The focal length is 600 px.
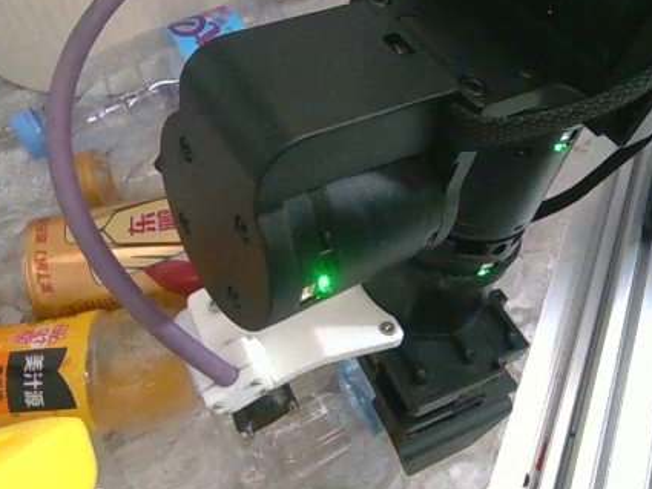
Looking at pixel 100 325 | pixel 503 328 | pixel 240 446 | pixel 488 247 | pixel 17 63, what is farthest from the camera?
pixel 17 63

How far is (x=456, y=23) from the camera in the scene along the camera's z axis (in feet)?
0.484

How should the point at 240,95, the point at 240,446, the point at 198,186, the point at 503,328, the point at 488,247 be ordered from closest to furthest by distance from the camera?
the point at 240,95 < the point at 198,186 < the point at 488,247 < the point at 503,328 < the point at 240,446

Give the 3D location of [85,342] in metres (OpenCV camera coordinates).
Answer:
(-0.114, 0.047, 0.300)

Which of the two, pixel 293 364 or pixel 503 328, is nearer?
pixel 293 364

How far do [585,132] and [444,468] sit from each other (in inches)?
11.66

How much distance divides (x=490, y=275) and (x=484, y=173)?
0.053 m

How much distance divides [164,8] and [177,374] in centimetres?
26.4

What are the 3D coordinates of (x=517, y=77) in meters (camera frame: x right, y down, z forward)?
(0.045, -0.040, 0.137)

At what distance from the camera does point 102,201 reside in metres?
0.387

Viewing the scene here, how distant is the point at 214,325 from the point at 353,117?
120mm

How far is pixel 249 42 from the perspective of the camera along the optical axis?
0.431ft

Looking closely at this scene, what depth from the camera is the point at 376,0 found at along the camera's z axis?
151 millimetres

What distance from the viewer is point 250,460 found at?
1.082 ft

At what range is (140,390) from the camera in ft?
0.994

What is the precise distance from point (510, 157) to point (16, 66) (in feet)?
1.360

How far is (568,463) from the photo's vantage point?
33.2cm

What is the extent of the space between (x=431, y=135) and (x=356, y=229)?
0.028 metres

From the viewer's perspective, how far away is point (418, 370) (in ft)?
0.734

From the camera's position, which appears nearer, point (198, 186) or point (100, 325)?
point (198, 186)

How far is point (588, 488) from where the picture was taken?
323 mm

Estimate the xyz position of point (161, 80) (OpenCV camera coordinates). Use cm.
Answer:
(-10.9, -11.0, 41.1)
